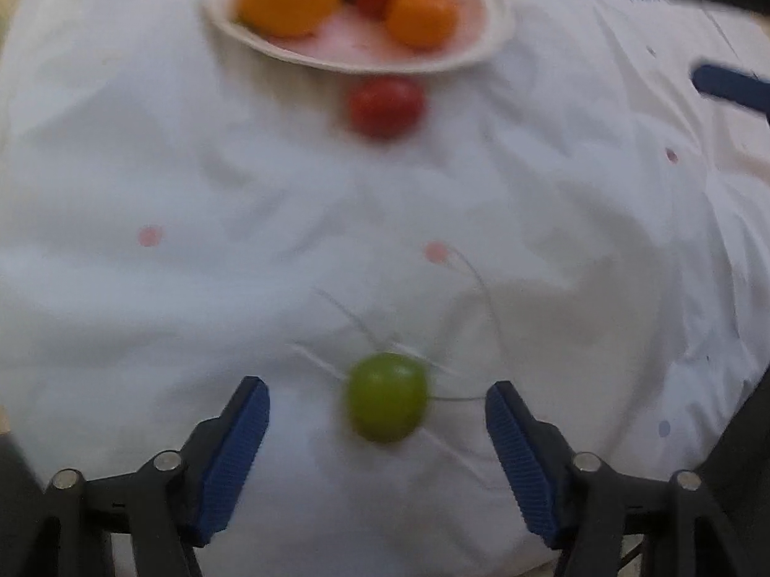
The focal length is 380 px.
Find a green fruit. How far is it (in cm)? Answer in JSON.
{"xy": [385, 386], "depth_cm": 12.5}
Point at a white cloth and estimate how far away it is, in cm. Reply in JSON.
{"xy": [179, 204], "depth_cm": 15.2}
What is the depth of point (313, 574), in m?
0.124
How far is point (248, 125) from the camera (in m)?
0.168
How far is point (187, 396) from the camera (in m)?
0.131
